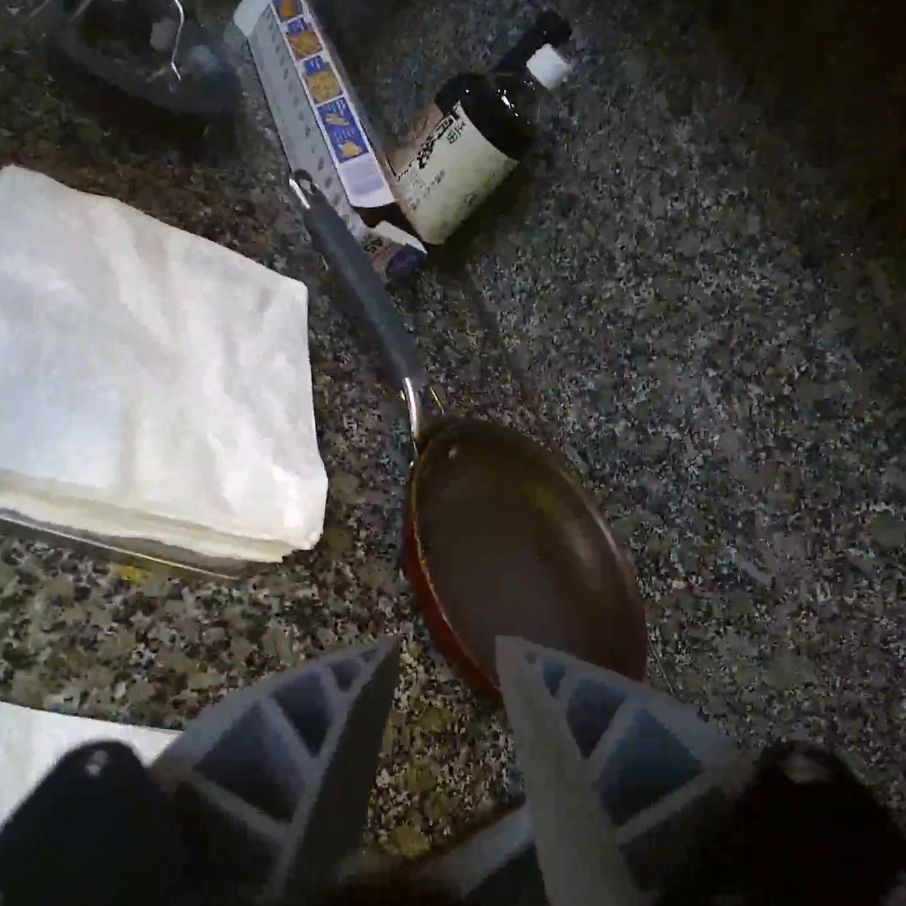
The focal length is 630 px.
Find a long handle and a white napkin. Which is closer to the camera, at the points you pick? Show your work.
Long handle: pixel (342, 254), depth ≈ 38.0 cm
White napkin: pixel (106, 374), depth ≈ 25.1 cm
Depths: 25.1 < 38.0
Closer to the camera: white napkin
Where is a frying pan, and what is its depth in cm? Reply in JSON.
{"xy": [510, 548], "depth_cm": 42.8}
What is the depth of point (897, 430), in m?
0.39
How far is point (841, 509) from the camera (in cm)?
41.3
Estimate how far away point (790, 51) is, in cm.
41.3
